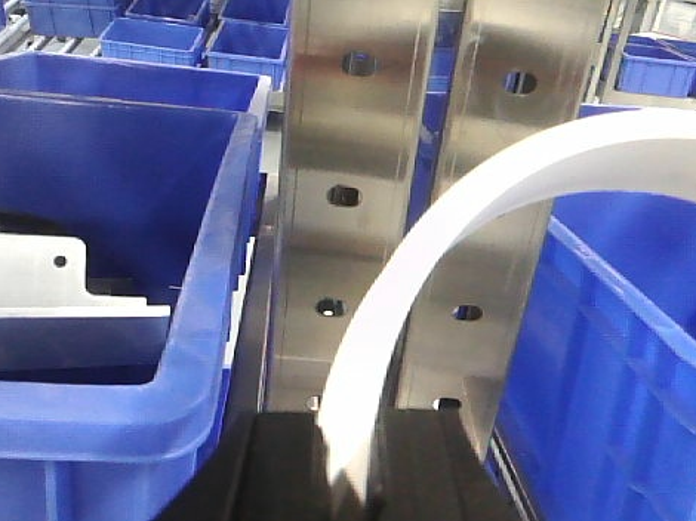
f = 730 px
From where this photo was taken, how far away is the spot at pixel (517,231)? Around 30.3 centimeters.
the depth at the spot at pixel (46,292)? Its depth is about 22.3 centimeters.
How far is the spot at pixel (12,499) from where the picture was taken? Maybe 21.2 centimeters.
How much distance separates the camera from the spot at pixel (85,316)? Roughly 22.2 centimeters from the viewpoint.
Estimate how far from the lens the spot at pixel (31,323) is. 21.8 centimeters, roughly.
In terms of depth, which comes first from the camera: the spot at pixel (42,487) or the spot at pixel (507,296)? The spot at pixel (42,487) sits closer.
